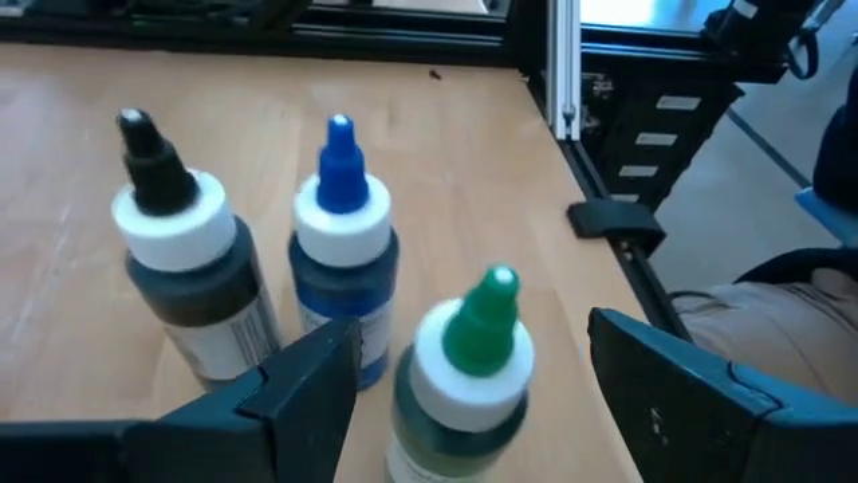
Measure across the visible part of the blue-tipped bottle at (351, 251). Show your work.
Real size ≈ 3.2 cm
Edges: (288, 245), (398, 256)
Apparent size = √((398 − 288)² + (256 − 245)²) = 111 px
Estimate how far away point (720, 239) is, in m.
1.180
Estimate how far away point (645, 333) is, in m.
0.088
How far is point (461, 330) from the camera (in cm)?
8.7
